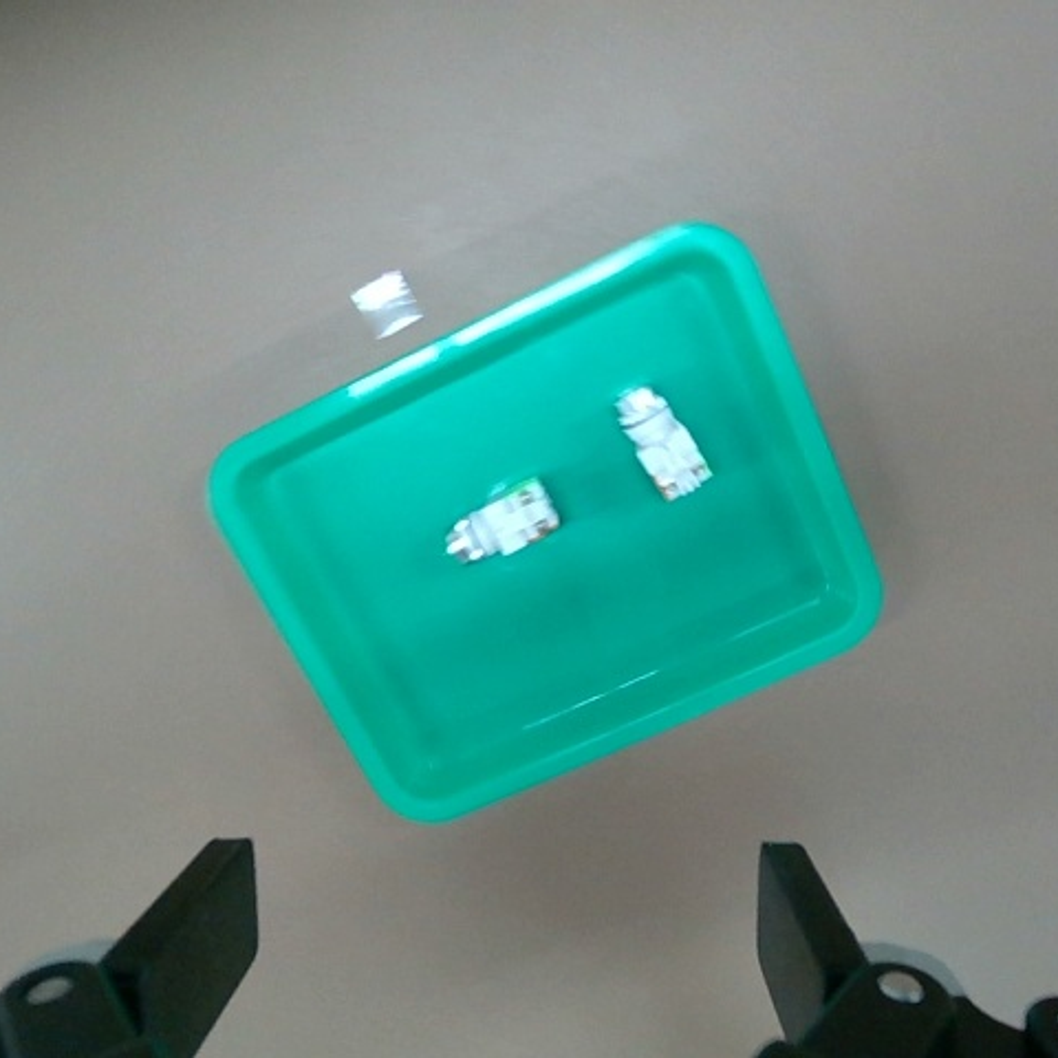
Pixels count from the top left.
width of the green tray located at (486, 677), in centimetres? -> 32.5 cm.
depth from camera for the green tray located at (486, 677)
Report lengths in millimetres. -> 559 mm.
